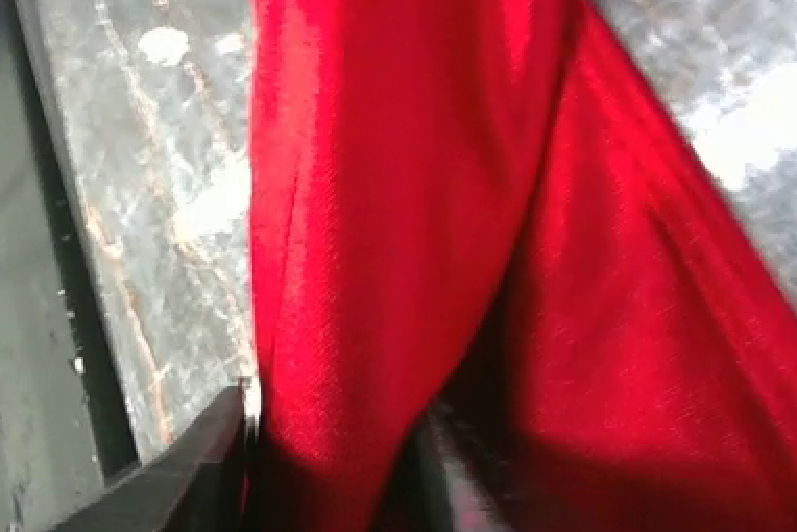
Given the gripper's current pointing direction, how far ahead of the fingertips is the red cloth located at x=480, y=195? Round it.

1 cm.

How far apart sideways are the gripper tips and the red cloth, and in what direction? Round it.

Right: 2 cm.

